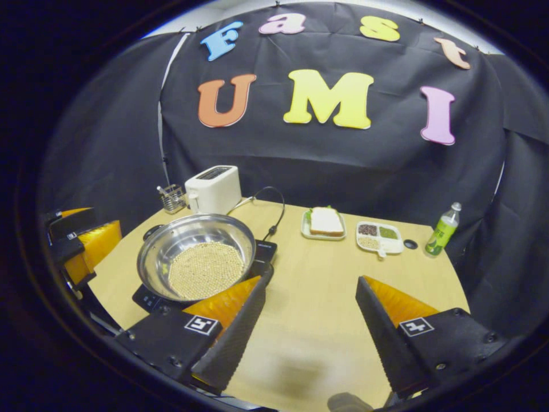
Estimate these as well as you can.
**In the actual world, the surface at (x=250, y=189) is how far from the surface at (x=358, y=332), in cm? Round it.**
82cm

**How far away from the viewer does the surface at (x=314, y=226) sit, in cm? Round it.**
58cm

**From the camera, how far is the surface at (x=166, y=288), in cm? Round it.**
30cm

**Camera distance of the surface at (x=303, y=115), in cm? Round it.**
69cm

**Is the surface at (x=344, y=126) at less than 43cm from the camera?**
no

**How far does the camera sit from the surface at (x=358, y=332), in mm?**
262mm

